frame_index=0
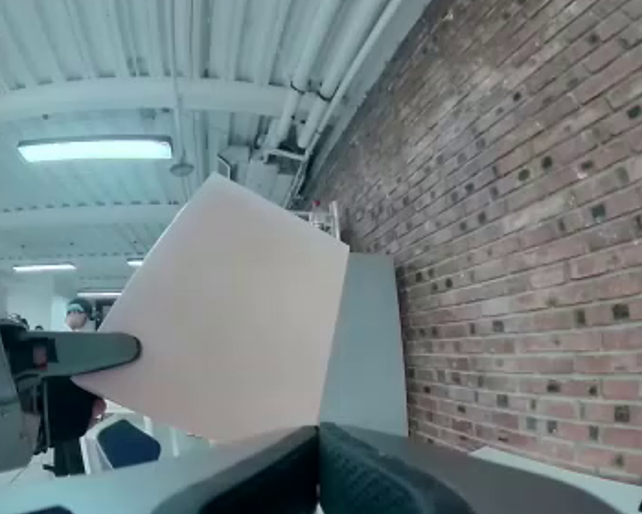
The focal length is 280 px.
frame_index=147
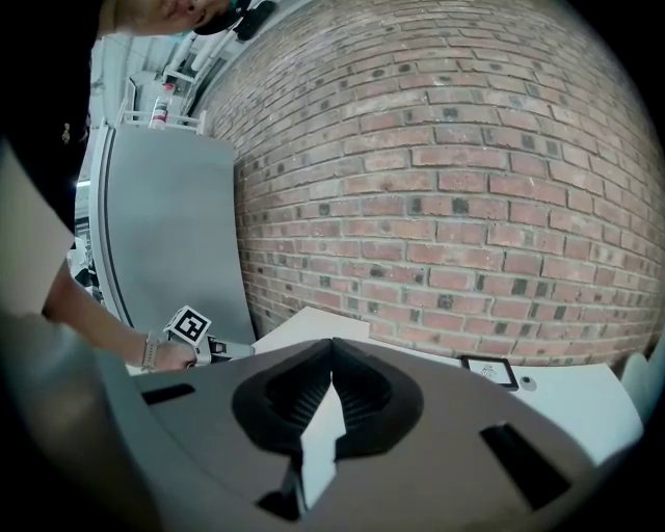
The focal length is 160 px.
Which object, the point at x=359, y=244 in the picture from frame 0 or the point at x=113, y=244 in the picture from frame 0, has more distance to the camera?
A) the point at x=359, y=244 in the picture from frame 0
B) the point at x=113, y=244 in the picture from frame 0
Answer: B)
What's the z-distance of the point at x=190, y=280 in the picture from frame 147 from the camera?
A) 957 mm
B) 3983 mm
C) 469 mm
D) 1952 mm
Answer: C)
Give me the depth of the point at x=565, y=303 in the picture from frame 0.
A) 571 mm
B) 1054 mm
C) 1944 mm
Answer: A)
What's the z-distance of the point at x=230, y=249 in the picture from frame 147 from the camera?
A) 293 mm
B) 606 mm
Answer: B)
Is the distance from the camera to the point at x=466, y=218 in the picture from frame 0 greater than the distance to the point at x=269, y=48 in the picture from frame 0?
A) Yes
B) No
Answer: B)
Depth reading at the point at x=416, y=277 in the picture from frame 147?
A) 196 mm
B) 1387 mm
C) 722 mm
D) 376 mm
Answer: D)
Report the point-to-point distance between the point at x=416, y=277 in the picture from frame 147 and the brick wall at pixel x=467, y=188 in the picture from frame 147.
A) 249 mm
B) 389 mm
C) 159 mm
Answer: A)
